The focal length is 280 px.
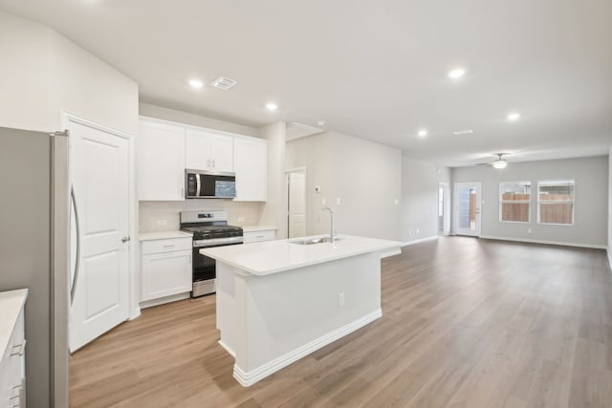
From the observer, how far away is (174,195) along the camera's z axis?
150 inches

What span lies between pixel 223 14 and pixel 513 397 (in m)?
3.38

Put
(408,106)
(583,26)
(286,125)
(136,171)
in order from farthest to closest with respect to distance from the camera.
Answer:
(286,125)
(408,106)
(136,171)
(583,26)

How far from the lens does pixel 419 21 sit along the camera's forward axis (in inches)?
80.7

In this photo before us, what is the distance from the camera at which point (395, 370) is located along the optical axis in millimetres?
2244

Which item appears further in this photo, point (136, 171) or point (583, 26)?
point (136, 171)

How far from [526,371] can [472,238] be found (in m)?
8.51

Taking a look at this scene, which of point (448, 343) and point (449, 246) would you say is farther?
point (449, 246)

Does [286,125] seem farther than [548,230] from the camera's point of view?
No

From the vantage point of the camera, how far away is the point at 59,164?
4.65ft

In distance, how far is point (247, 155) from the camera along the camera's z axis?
4562mm

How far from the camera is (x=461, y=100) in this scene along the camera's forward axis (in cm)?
363

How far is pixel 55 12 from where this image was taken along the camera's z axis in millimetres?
2025

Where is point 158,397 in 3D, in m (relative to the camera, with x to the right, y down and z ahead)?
(-1.01, 1.32, 1.92)

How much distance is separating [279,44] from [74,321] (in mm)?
2988

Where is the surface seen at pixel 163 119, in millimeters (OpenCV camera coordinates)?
(-1945, -1145, 3818)

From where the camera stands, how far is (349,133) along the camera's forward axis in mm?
5477

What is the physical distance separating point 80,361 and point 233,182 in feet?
8.84

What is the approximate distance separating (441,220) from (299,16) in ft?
34.7

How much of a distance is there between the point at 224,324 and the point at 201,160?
94.4 inches

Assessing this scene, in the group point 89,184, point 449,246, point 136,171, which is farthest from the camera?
point 449,246

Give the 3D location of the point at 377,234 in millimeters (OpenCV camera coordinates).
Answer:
(1620, 696, 6383)

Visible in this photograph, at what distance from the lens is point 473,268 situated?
554 centimetres
